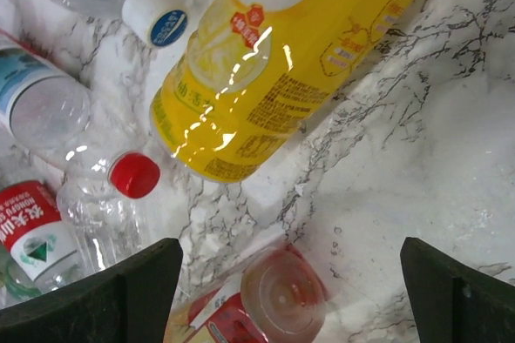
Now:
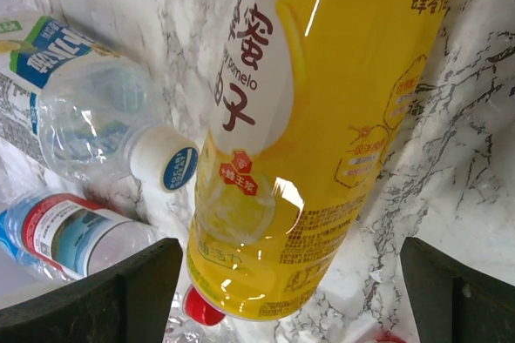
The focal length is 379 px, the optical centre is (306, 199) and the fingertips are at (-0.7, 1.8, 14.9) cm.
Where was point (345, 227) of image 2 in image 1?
[304, 114]
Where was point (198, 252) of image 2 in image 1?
[173, 93]
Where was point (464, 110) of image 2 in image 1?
[418, 60]
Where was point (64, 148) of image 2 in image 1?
out of view
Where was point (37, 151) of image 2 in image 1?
out of view
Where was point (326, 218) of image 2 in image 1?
[298, 93]
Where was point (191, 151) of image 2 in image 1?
[183, 16]
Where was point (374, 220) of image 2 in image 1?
[317, 136]
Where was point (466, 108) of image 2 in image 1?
[420, 59]
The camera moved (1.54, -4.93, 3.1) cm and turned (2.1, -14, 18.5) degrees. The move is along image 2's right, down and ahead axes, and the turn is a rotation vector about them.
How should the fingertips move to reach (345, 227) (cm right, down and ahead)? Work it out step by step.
In image 1: (304, 114)
Lens distortion: small
Corrected for the turn = (304, 114) rotated by (-2.1, 14, -18.5) degrees = (371, 117)
Parallax in y = 117 - 227 = -110 px
Pixels from centre = 117 - 199 = -82 px
Depth = (focal length * move down - pixels from centre * move ahead) / parallax = (379 * (-4.93) - (-82) * 3.1) / (-110) = (-1868.47 - (-254.2)) / (-110) = -1614.27 / (-110) = 14.7 cm
Right of the camera = (x - centre x) * depth / focal length = (345 - 306) * 14.7 / 379 = 1.5 cm
Down from the camera = (y - centre y) * depth / focal length = (227 - 199) * 14.7 / 379 = 1.1 cm
From the fingertips = (right, down, depth) - fingertips = (1.5, 1.1, 14.7) - (-0.7, 1.8, 14.9) = (2.2, -0.7, -0.2) cm
Would the fingertips close on that exact spot? maybe
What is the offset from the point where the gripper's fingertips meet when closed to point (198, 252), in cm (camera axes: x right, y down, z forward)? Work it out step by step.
In image 1: (173, 93)
Lens distortion: small
Corrected for the turn = (173, 93) rotated by (-2.1, 14, -18.5) degrees = (247, 144)
Parallax in y = 144 - 252 = -108 px
Pixels from centre = 144 - 199 = -55 px
Depth = (focal length * move down - pixels from centre * move ahead) / parallax = (379 * (-4.93) - (-55) * 3.1) / (-108) = (-1868.47 - (-170.5)) / (-108) = -1697.97 / (-108) = 15.7 cm
Right of the camera = (x - centre x) * depth / focal length = (198 - 306) * 15.7 / 379 = -4.5 cm
Down from the camera = (y - centre y) * depth / focal length = (252 - 199) * 15.7 / 379 = 2.2 cm
From the fingertips = (right, down, depth) - fingertips = (-4.5, 2.2, 15.7) - (-0.7, 1.8, 14.9) = (-3.8, 0.4, 0.8) cm
Would the fingertips close on that exact spot? maybe
